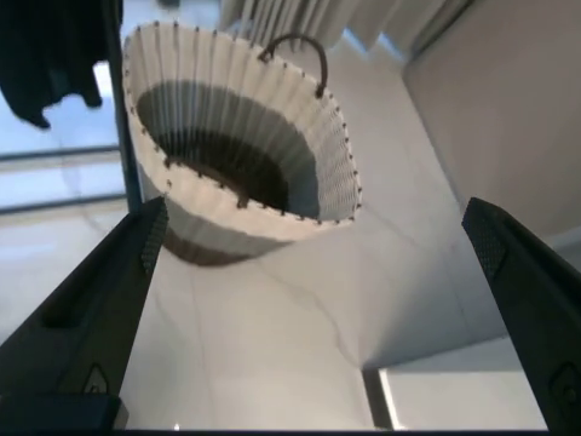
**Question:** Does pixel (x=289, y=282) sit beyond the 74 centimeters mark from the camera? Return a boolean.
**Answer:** True

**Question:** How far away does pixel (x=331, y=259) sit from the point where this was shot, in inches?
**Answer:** It's about 44.7 inches away.

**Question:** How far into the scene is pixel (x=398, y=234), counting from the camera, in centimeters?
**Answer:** Maybe 125.3 centimeters.

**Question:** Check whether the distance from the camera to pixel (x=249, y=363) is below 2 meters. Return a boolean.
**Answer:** True

